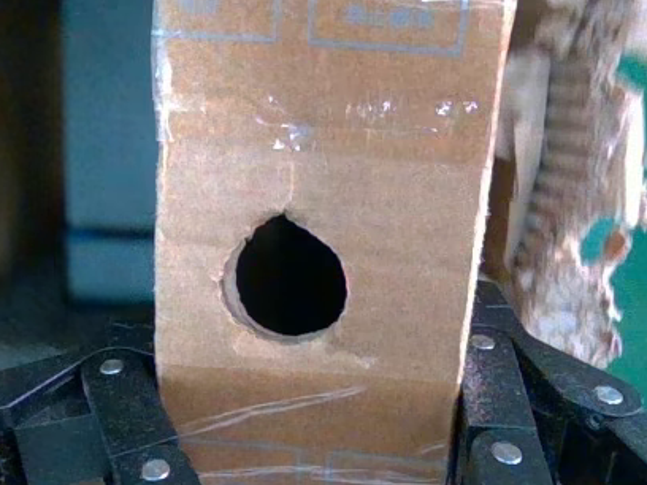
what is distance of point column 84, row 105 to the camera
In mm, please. 377 millimeters
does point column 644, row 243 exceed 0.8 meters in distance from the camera No
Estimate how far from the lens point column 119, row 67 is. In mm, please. 370 millimeters
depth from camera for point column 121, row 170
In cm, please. 38.6 centimeters
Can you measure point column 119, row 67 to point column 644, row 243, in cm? 31.6 centimeters
